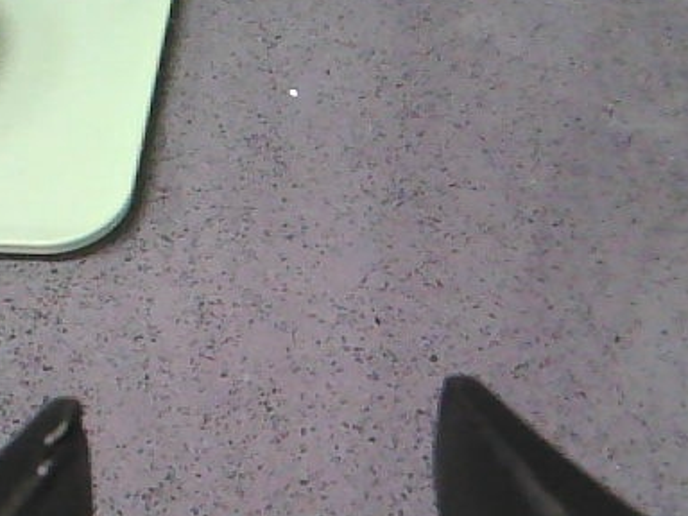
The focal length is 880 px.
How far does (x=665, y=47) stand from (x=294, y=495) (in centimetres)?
31.9

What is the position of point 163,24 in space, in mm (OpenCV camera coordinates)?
(-96, -125, 458)

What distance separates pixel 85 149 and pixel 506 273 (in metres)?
0.201

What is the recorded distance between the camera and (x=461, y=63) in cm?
46.9

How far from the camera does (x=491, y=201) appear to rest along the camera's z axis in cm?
40.8

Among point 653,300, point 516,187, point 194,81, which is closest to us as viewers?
point 653,300

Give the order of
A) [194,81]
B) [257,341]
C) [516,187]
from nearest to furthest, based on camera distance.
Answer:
1. [257,341]
2. [516,187]
3. [194,81]

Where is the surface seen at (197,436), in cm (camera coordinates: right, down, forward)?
(-5.4, 6.5, 32.5)

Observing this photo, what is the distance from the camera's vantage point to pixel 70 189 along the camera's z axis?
39.3 cm

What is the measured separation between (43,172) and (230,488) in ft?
0.584

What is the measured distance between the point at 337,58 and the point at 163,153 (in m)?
0.113

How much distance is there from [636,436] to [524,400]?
40mm

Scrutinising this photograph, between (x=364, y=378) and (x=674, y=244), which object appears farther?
(x=674, y=244)

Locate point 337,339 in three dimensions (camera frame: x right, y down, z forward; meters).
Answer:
(-0.003, 0.032, 0.355)

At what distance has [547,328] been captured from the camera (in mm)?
366

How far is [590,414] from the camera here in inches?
13.50

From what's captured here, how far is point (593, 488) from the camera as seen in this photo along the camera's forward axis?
90mm

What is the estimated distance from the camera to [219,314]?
359 mm

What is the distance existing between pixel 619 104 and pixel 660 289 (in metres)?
0.115

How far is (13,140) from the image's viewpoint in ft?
1.348

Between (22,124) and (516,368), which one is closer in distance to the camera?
(516,368)

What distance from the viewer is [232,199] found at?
39.9 cm

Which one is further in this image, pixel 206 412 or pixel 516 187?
pixel 516 187
